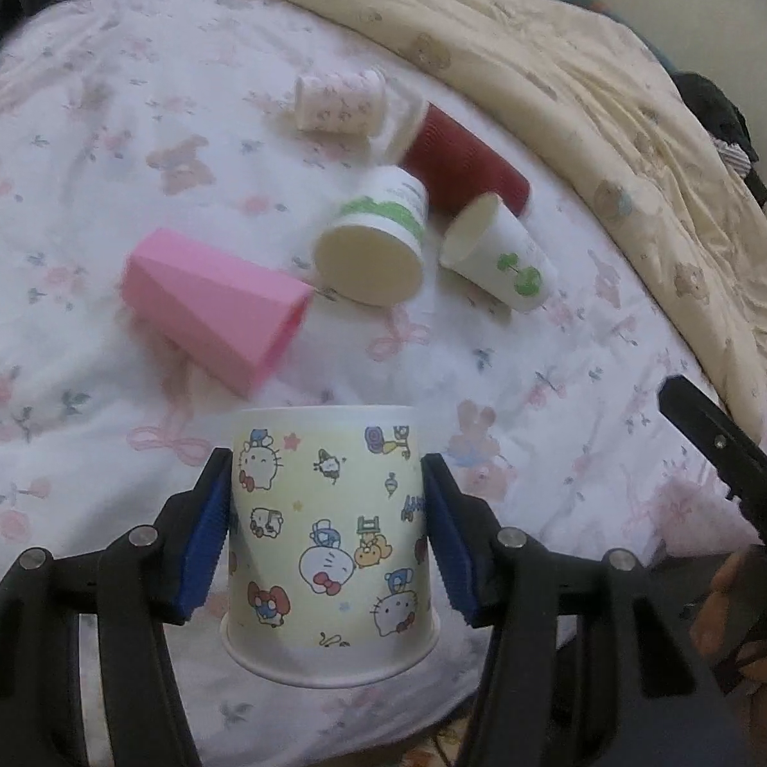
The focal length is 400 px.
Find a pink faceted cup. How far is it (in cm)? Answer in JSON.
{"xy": [215, 308], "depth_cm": 18.5}
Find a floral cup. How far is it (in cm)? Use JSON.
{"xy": [340, 103], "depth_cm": 28.5}
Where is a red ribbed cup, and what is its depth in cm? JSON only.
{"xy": [459, 167], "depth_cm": 27.2}
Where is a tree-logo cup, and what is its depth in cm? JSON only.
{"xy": [498, 254], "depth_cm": 25.5}
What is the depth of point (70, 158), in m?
0.243
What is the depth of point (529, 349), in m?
0.298
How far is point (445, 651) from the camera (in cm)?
18.8
